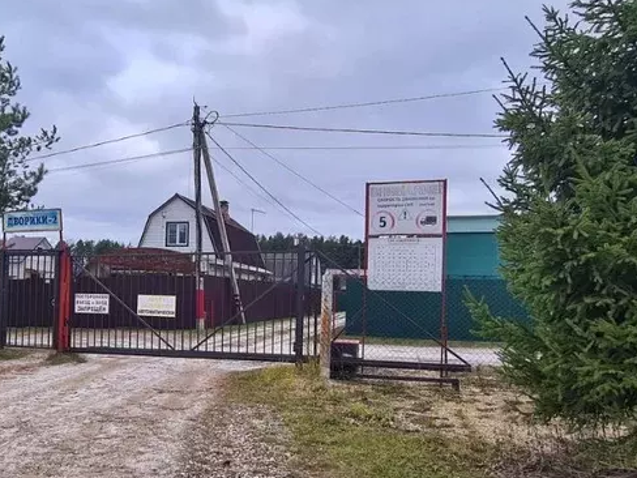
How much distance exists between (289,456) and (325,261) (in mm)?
4891

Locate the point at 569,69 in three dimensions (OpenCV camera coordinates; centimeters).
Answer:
(147, -99, 391)

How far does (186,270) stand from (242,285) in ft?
12.2

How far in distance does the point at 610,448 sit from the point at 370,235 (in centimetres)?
421

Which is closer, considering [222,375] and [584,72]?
[584,72]

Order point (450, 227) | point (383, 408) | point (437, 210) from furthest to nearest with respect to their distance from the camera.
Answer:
point (450, 227) → point (437, 210) → point (383, 408)

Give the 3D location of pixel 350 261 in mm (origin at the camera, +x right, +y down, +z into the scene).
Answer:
(2741, 2272, 57239)

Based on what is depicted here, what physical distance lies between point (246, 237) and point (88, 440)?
1217 inches

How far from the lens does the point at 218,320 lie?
19584mm

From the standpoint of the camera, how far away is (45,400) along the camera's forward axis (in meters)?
6.77

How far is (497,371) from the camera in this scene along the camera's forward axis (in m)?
4.07

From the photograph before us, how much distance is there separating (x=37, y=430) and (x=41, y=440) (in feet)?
1.36

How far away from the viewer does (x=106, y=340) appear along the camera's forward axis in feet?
46.1

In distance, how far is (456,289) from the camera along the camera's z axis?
16427mm

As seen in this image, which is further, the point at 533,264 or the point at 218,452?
the point at 218,452

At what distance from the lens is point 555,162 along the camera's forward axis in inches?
146

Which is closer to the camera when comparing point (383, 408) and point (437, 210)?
point (383, 408)

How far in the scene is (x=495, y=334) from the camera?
3.93 meters

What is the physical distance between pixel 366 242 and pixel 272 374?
2465mm

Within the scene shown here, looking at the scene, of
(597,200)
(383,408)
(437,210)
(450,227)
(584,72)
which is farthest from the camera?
(450,227)

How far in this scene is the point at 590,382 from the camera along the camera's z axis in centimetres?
318

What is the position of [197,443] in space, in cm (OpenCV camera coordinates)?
(-105, 177, 508)

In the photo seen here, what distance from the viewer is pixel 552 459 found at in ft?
15.3
